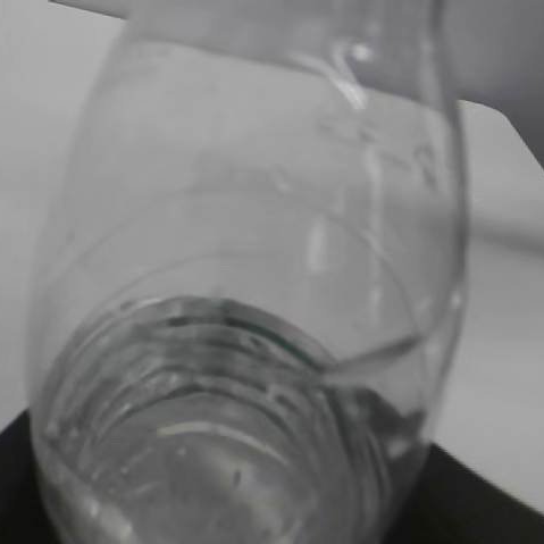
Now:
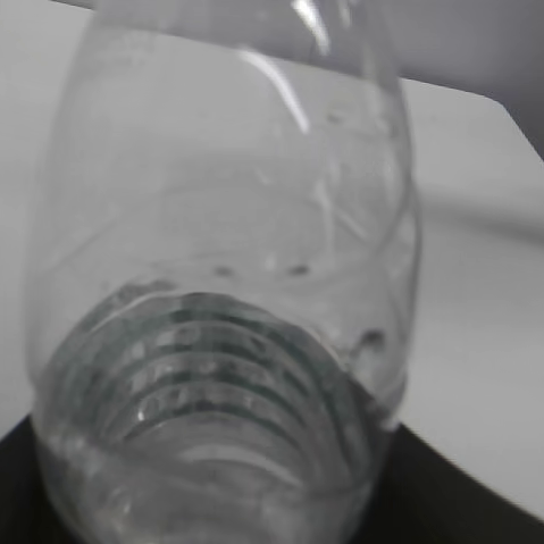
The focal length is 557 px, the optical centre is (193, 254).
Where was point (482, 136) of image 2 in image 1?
[487, 150]
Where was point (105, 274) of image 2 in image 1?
[113, 277]
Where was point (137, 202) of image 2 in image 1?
[146, 207]
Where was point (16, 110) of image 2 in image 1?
[27, 113]
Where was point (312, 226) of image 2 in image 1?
[319, 235]
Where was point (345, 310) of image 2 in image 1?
[351, 319]
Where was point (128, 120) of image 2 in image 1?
[138, 126]
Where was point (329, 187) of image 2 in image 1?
[336, 197]
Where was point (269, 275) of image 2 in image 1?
[276, 282]
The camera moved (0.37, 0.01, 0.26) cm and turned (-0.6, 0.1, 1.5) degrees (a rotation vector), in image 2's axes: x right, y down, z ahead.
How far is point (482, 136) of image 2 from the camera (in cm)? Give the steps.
Match in image 1: (487, 150)
Lens distortion: small
Corrected for the turn = (487, 150) rotated by (0.6, -0.1, -1.5) degrees = (483, 136)
Shift in x = 483 - 482 = 1 px, too small to triangulate
Depth ~ 47.5 cm
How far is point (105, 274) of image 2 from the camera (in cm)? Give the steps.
Match in image 1: (113, 277)
Lens distortion: small
Corrected for the turn = (113, 277) rotated by (0.6, -0.1, -1.5) degrees = (113, 273)
Shift in x = 113 - 105 = 8 px, too small to triangulate
Depth ~ 25.2 cm
